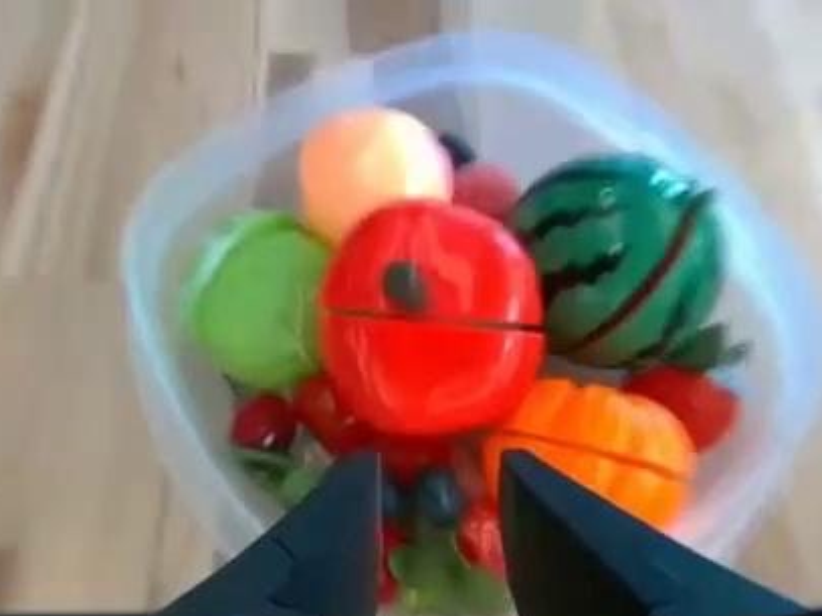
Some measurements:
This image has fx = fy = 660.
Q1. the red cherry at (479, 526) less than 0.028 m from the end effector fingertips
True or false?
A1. False

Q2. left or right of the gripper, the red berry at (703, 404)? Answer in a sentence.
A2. In the photo, the red berry at (703, 404) is found to the right of the gripper.

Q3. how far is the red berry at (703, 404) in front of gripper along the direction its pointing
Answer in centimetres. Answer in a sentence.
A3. The approach-axis offset between the TCP and the red berry at (703, 404) is 4.7 cm.

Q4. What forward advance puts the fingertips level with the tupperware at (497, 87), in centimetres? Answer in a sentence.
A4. The along-axis distance from the fingertips to the tupperware at (497, 87) works out to 13.7 cm.

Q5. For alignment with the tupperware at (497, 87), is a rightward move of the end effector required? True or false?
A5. True

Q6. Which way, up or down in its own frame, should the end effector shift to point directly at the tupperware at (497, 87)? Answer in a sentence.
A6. For pointing at the tupperware at (497, 87), the required vertical shift in the end effector's frame is up.

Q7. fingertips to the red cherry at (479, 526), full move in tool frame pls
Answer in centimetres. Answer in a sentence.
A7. Using the gripper's own axes, the move from the fingertips to the red cherry at (479, 526) is 1.1 cm to the right, 3.4 cm down and 3.6 cm forward.

